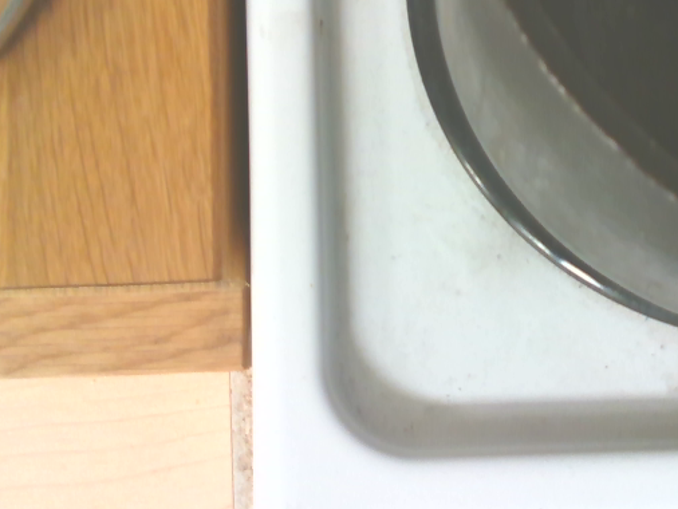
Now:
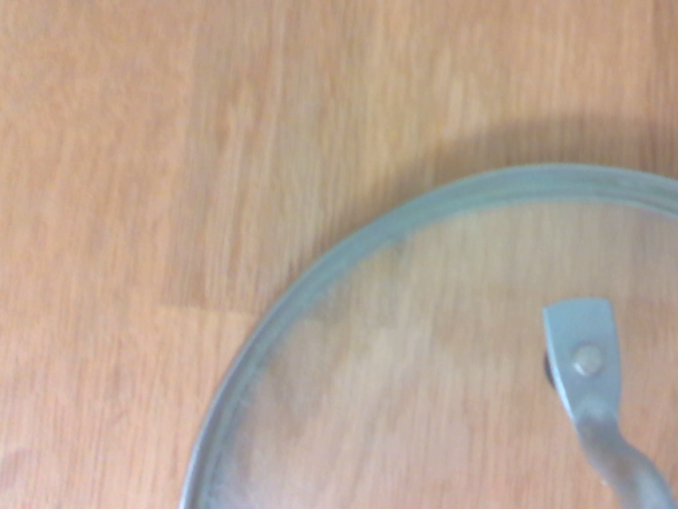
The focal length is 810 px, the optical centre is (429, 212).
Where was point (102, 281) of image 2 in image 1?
out of view
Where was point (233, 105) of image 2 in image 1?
out of view
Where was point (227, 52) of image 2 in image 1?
out of view
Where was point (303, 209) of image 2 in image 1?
out of view
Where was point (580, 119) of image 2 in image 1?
out of view
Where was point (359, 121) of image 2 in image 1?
out of view
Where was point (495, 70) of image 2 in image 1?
out of view
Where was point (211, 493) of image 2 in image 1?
out of view
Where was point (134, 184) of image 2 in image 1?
out of view
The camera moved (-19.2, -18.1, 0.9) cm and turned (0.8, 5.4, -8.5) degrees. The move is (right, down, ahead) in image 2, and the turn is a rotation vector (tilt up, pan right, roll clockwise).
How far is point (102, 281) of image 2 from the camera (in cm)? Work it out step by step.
Same point in image 1: out of view, so can't triangulate
Depth by eye: about 18.2 cm
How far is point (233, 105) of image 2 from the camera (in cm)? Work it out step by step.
Same point in image 1: out of view, so can't triangulate
Depth by eye: about 18.7 cm
